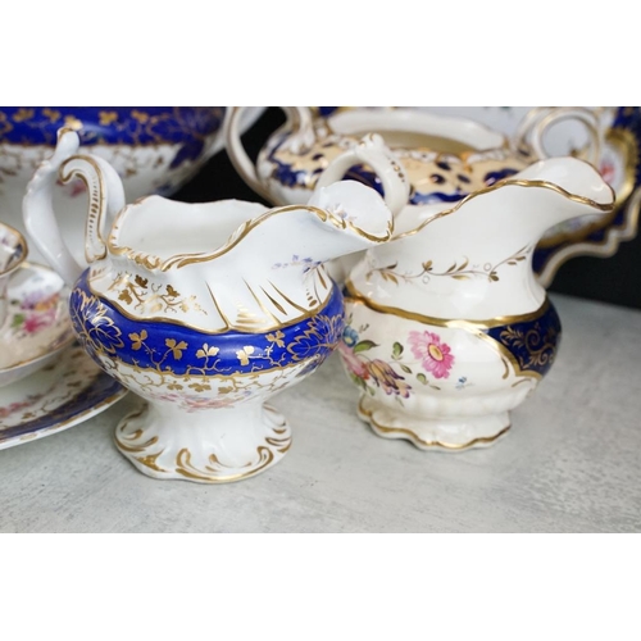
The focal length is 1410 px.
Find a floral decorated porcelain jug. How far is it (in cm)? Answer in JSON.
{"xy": [204, 308], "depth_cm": 50.6}
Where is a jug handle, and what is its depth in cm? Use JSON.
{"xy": [96, 205], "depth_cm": 55.1}
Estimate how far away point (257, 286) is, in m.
0.509
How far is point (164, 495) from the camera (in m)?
0.544
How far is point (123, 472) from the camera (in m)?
0.558
